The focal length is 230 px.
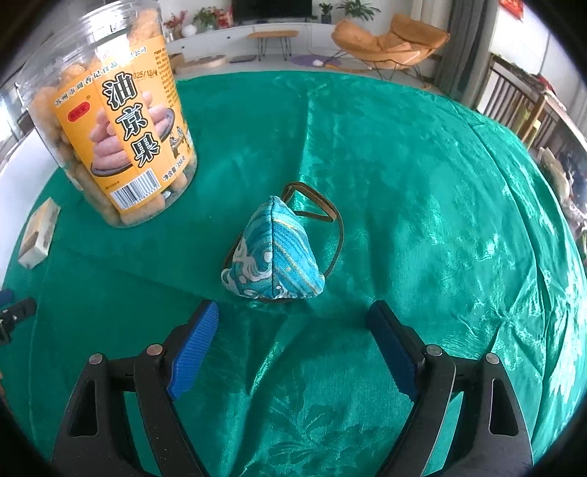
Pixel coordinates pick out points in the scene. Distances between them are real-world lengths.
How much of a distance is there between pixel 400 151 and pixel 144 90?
211mm

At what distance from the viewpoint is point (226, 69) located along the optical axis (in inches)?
66.27

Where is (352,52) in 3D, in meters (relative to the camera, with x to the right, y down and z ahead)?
(0.421, -1.296, 1.097)

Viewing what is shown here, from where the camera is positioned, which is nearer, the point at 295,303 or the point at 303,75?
the point at 295,303

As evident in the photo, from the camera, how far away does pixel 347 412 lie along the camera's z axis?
0.293 ft

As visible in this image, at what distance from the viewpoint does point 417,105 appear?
24.0cm

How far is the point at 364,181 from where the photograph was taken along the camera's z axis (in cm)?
16.3

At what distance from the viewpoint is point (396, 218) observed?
146mm

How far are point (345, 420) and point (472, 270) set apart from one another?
131 mm

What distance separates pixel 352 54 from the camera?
44.01 inches

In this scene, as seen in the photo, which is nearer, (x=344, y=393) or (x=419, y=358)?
(x=419, y=358)

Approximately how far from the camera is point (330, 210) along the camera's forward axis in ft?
0.491

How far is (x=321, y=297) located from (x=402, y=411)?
83mm

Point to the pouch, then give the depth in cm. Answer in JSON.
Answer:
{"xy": [273, 252], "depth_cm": 9.3}

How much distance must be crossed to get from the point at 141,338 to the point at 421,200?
220 millimetres

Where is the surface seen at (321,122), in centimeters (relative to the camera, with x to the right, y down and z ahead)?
(3.1, -12.0, 20.4)

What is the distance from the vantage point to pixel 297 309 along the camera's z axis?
118 mm

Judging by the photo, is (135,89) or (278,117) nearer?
(135,89)
